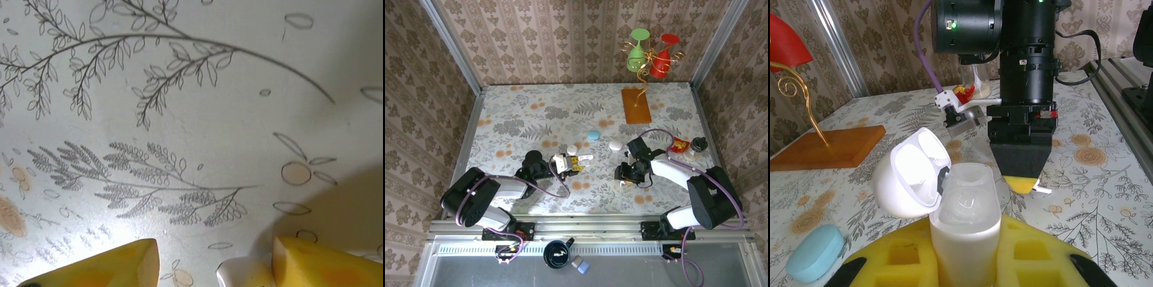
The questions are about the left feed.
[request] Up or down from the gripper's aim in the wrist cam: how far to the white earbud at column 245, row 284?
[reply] down: 8 millimeters
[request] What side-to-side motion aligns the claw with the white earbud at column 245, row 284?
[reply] right: 9 millimeters
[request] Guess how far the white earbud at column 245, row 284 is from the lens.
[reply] 91 millimeters
